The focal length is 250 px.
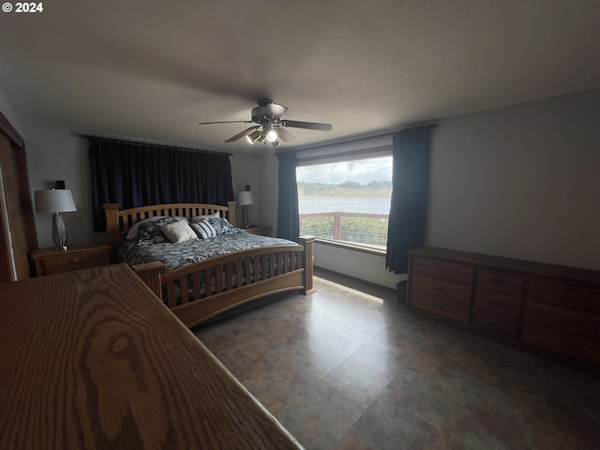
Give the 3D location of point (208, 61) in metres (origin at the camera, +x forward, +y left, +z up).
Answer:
(1.54, 0.57, 1.01)

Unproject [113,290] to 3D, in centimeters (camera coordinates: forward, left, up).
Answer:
(70, 52, -18)

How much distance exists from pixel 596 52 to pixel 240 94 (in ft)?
7.50

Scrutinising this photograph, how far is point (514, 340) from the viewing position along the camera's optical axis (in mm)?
2127

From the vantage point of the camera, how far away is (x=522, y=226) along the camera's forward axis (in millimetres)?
2326

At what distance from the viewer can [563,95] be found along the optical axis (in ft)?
6.72

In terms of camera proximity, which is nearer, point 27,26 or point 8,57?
point 27,26

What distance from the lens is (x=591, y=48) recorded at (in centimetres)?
141

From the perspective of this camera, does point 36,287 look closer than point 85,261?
Yes

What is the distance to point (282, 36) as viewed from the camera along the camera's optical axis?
1317 mm

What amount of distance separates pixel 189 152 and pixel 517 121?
421cm

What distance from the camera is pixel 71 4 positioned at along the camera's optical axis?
1.08 meters

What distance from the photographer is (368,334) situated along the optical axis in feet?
7.73

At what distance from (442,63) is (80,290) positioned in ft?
6.98

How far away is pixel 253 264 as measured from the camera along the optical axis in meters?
2.75

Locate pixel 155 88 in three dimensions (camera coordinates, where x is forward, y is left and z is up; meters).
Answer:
(1.91, 1.11, 1.05)

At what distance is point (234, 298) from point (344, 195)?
7.80 ft

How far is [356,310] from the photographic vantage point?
9.21 ft

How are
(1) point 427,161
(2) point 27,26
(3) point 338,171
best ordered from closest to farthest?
(2) point 27,26 → (1) point 427,161 → (3) point 338,171

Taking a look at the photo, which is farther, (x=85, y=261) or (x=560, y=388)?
(x=85, y=261)

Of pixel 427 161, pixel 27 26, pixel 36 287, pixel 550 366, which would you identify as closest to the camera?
pixel 36 287

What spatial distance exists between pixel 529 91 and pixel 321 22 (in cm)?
188

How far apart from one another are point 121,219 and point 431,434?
410cm
